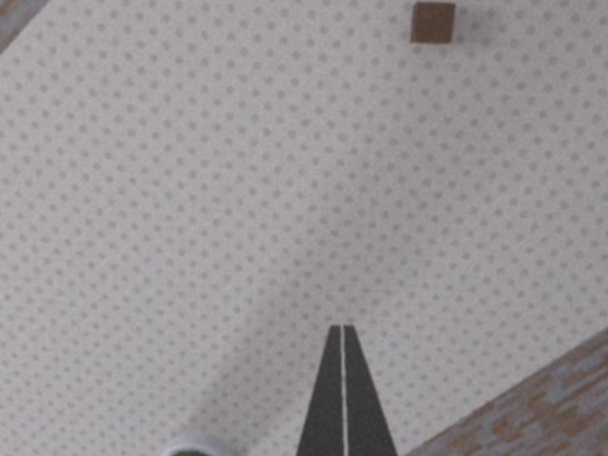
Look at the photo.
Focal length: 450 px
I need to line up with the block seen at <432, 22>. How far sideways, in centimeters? Right by 8.0 centimeters
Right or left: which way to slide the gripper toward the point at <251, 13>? Left
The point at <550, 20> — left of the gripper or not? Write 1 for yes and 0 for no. 0
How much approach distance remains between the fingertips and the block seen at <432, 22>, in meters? Approximately 0.289 meters
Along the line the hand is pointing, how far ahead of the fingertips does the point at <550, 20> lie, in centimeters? Approximately 31.6 centimeters
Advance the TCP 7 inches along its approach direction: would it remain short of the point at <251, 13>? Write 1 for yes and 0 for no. 1
